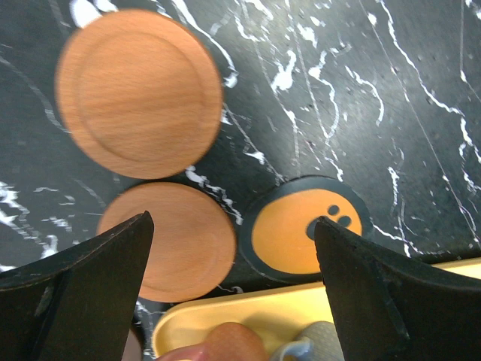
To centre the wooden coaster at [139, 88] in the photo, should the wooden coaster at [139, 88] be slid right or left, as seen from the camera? right
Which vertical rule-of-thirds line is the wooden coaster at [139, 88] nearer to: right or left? left
